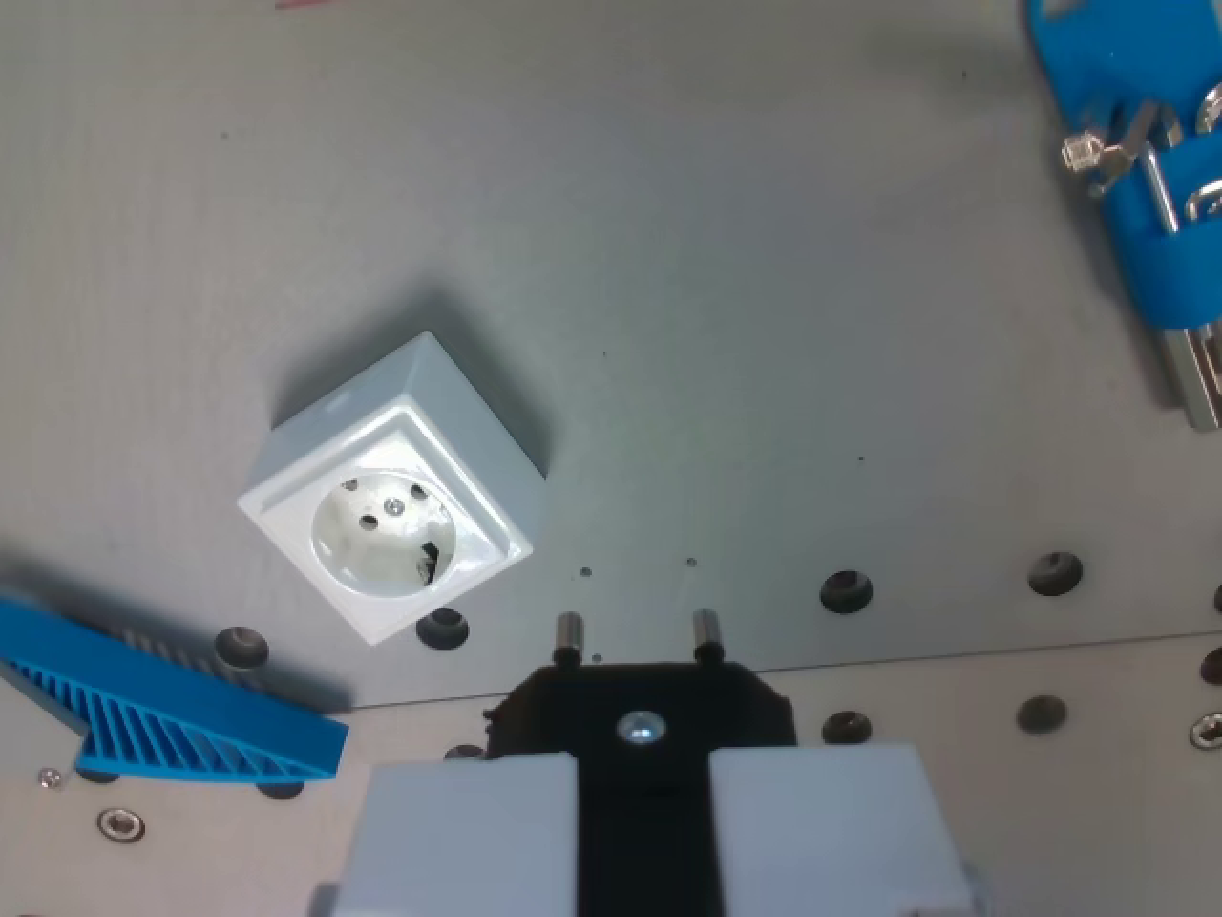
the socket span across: 2.8 in
